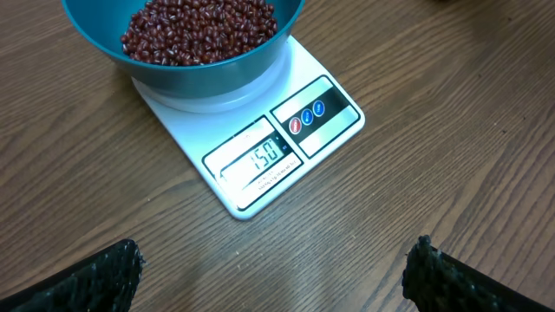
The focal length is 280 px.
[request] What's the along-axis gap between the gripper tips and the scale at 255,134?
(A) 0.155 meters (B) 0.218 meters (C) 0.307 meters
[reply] A
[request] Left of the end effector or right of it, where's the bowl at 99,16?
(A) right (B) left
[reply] B
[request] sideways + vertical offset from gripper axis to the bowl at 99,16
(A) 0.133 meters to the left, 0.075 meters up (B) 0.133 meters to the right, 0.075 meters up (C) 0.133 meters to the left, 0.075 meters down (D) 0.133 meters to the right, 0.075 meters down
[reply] A
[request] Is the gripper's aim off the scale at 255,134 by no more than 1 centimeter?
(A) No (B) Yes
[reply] A
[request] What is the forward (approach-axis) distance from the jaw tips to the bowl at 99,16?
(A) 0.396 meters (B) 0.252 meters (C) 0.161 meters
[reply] C
